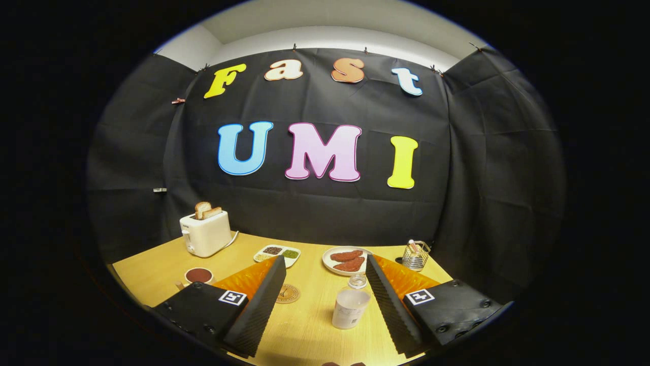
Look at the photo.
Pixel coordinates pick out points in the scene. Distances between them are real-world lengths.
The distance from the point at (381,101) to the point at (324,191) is 64.2 centimeters.
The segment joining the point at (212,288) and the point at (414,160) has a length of 92.3 centimeters.
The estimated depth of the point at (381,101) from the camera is 76.3 centimeters.
